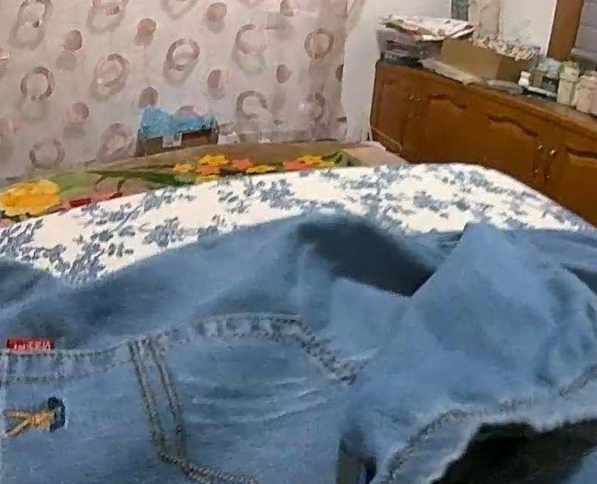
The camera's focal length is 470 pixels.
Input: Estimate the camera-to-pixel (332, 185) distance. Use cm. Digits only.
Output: 43.1
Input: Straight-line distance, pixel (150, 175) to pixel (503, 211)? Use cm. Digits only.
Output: 109.8
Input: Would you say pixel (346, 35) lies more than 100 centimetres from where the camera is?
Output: yes
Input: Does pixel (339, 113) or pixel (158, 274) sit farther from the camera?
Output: pixel (339, 113)
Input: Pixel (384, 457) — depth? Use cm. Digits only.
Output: 10.0
